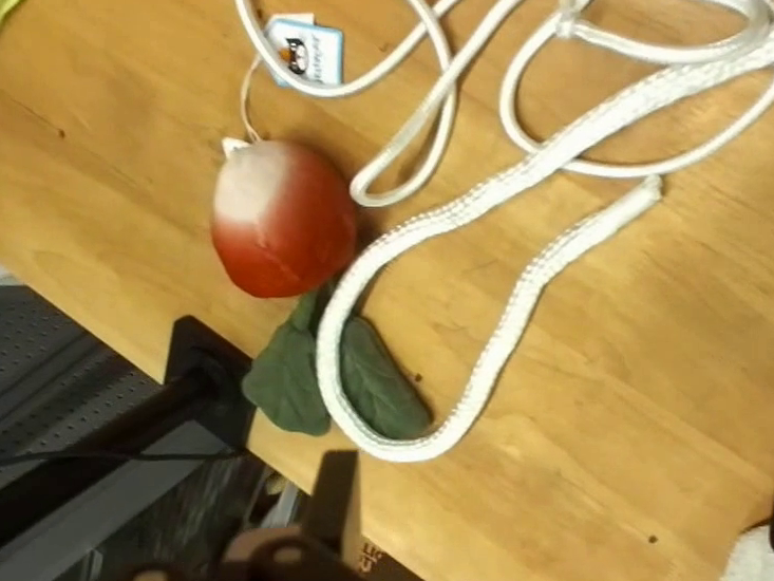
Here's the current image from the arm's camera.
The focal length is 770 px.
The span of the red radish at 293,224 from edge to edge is 7.4 centimeters.
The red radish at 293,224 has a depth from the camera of 37.7 centimeters.
